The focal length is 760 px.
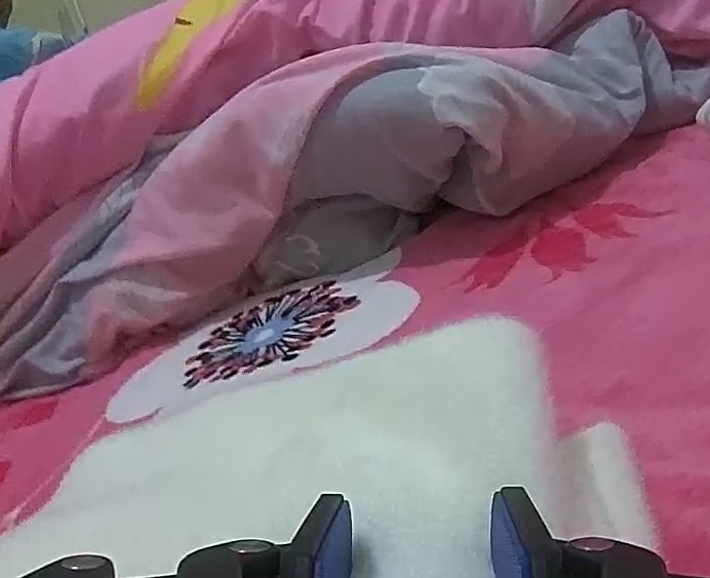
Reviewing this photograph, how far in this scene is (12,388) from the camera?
2.158 feet

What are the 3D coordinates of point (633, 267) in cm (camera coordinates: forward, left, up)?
(39.7, -15.0, 1.3)

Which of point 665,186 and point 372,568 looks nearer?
point 372,568

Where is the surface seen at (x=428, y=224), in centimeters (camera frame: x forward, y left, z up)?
(60.7, -5.8, 5.1)

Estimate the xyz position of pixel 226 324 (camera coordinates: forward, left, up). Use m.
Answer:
(0.600, 0.101, -0.028)

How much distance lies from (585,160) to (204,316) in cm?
32.9

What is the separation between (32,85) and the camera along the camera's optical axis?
2.085 ft

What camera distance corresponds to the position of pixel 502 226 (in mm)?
539

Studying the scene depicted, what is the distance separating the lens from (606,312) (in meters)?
0.36

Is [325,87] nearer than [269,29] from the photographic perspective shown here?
Yes

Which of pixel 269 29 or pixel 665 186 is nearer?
pixel 665 186

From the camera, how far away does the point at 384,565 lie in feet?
0.45

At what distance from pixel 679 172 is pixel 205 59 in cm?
38.8

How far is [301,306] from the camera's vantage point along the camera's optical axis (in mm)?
561

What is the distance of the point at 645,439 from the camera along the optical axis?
0.24 metres

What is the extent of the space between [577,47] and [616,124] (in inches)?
4.15

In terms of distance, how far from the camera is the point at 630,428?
25.6cm

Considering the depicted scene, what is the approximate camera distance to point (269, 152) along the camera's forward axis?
0.56 meters

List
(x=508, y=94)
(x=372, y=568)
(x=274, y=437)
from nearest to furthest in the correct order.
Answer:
(x=372, y=568), (x=274, y=437), (x=508, y=94)

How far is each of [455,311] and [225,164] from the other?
0.23 metres

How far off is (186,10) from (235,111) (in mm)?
155

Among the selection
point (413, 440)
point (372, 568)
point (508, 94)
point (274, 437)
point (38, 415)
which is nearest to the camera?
point (372, 568)

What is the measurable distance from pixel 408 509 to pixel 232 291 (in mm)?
489
